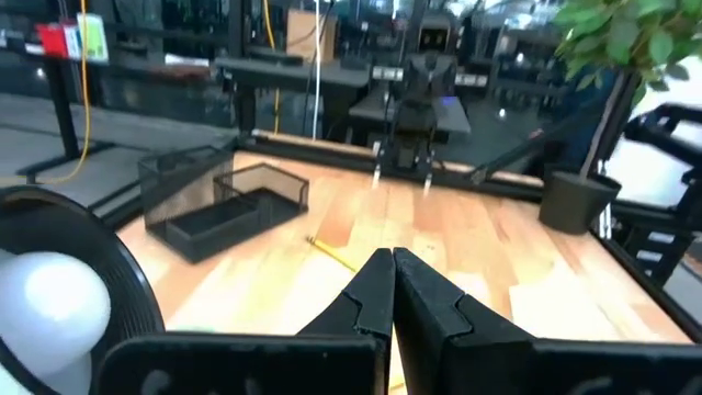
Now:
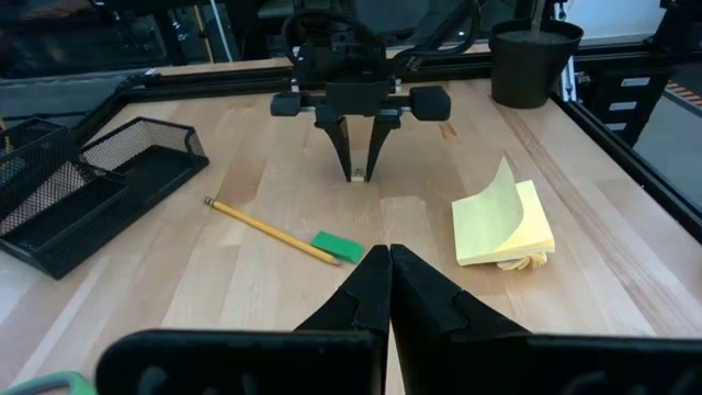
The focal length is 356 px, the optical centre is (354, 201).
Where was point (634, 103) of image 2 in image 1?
[660, 255]
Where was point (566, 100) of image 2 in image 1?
[602, 236]
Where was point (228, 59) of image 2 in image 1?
[314, 138]
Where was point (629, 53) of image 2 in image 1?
[656, 213]
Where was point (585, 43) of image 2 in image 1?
[620, 198]
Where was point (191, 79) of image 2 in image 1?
[292, 146]
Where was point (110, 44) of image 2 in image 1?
[191, 102]
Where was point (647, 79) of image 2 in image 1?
[672, 237]
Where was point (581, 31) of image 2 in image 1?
[620, 185]
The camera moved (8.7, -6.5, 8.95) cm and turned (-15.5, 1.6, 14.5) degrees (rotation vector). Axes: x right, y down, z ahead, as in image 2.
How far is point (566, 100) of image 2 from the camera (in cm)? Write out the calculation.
In image 1: (602, 236)
Lens distortion: small
With the camera's turn undone = (602, 236) rotated by (15.5, -1.6, -14.5) degrees = (584, 77)
Shift in y = 77 - 100 = -23 px
Pixels from centre = 77 - 201 = -124 px
Depth = (focal length · move down - pixels from centre · move ahead) / shift = (356 · (-6.5) - (-124) · 8.95) / (-23) = (-2314 - (-1109.8)) / (-23) = -1204.2 / (-23) = 52.4 cm
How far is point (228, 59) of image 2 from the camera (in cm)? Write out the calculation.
In image 1: (314, 138)
Lens distortion: small
With the camera's turn undone = (314, 138) rotated by (15.5, -1.6, -14.5) degrees = (271, 47)
Shift in x = 271 - 228 = 43 px
Pixels from centre = 271 - 354 = -83 px
Depth = (focal length · move right - pixels from centre · move ahead) / shift = (356 · 8.7 - (-83) · 8.95) / 43 = (3097.2 - (-742.85)) / 43 = 3840.05 / 43 = 89.3 cm
